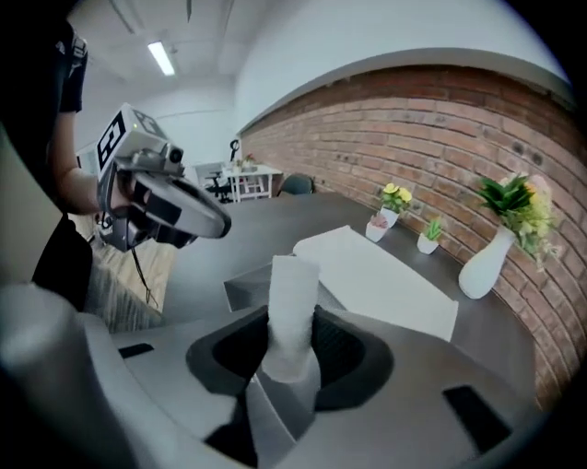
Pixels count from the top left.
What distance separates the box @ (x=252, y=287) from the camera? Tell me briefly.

It's 220mm away.

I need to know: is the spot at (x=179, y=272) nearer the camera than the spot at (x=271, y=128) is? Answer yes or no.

Yes.

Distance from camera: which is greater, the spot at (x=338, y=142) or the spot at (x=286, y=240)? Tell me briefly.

The spot at (x=338, y=142) sits farther back.

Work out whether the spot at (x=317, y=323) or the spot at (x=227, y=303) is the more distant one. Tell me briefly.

The spot at (x=227, y=303) is farther.

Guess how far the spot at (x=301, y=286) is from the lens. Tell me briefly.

Roughly 93mm.

